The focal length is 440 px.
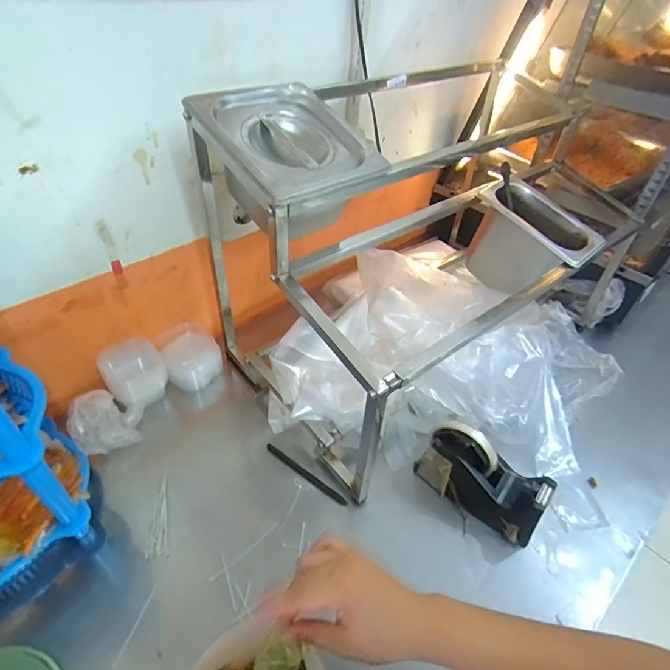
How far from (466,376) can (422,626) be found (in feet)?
0.99

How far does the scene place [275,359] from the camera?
699mm

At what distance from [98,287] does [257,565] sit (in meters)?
0.41

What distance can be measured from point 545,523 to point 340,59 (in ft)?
2.33

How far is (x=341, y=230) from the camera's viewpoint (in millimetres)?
872

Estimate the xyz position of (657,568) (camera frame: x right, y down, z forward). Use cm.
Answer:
(101.6, 73.4, 137.8)

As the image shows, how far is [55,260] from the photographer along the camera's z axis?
1.723 feet

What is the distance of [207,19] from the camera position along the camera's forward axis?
50.1cm

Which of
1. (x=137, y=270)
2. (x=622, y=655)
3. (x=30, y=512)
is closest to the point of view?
(x=622, y=655)

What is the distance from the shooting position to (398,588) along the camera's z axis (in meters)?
0.35

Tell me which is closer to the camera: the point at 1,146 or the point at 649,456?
the point at 1,146

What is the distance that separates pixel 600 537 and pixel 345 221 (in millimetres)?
655

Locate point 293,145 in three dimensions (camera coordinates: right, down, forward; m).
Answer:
(-0.046, -0.212, 0.488)

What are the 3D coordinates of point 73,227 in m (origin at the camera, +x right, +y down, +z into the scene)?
(-0.310, -0.128, 0.520)

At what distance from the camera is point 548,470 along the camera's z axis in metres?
0.63

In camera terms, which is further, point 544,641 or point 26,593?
point 26,593

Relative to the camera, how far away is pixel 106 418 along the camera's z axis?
599 millimetres

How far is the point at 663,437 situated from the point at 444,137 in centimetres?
71.7

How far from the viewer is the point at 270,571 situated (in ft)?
1.67

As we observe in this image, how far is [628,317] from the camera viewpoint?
2.871 ft

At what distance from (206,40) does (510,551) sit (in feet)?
2.35

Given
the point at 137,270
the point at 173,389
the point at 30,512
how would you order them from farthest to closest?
the point at 173,389 > the point at 137,270 > the point at 30,512
